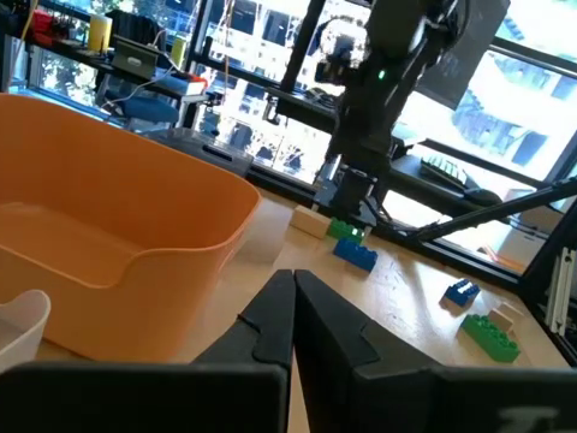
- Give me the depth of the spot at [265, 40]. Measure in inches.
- About 132.5 in.
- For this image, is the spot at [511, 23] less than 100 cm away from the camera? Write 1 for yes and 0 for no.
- 0
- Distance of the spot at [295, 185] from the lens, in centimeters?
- About 81.1 cm.
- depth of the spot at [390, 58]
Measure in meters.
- About 0.525 m.
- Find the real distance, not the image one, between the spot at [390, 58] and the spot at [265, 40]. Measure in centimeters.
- About 314.9 cm.
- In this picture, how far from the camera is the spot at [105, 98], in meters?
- About 2.923 m.
